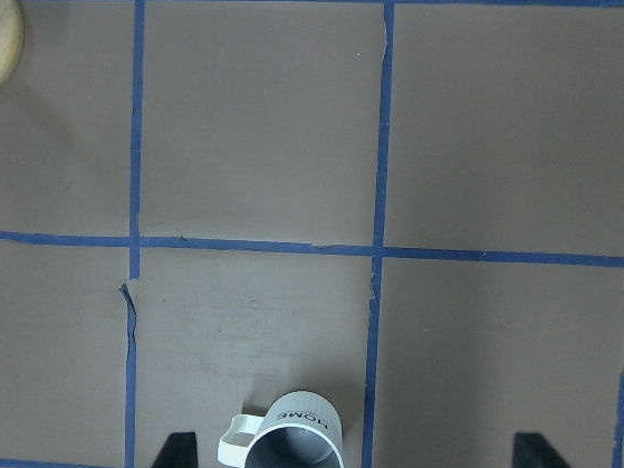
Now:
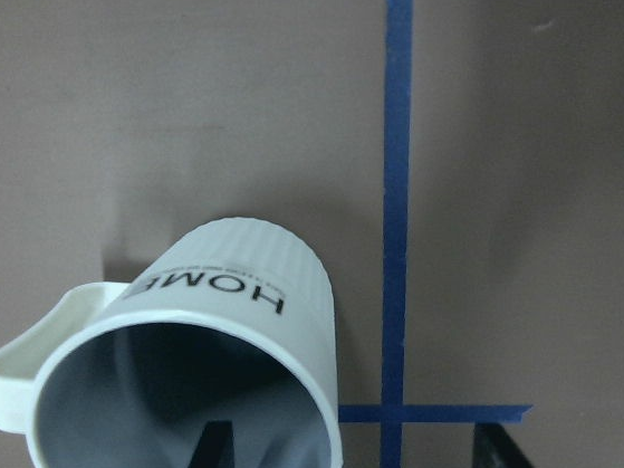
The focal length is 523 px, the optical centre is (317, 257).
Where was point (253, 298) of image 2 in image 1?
[318, 423]
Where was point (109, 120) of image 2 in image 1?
[255, 344]
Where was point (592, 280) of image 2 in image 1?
[456, 430]
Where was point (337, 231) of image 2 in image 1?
[345, 399]
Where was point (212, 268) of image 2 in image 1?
[304, 412]
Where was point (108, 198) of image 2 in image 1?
[247, 375]
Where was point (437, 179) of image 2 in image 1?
[388, 380]
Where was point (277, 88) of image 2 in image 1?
[325, 338]
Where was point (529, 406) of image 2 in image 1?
out of view
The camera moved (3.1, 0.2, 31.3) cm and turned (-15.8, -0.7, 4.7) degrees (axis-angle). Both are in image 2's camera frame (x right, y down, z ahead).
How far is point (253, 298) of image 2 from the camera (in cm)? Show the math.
Match in image 1: (318, 423)
Lens distortion: small
With the camera's turn undone = (318, 423) rotated by (15.8, 0.7, -4.7) degrees = (331, 273)
Disparity in x = 331 − 253 = 78 px
Pixels from centre = 331 − 317 = 14 px
Depth = (focal length × move right − pixels from centre × move ahead) / disparity = (523 × 3.1 − 14 × 31.3) / 78 = (1621.3 − 438.2) / 78 = 1183.1 / 78 = 15.2 cm
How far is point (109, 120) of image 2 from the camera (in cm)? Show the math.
Match in image 1: (255, 344)
Lens distortion: small
With the camera's turn undone = (255, 344) rotated by (15.8, 0.7, -4.7) degrees = (263, 203)
Disparity in x = 263 − 109 = 154 px
Pixels from centre = 263 − 317 = -54 px
Depth = (focal length × move right − pixels from centre × move ahead) / disparity = (523 × 3.1 − (-54) × 31.3) / 154 = (1621.3 − (-1690.2)) / 154 = 3311.5 / 154 = 21.5 cm
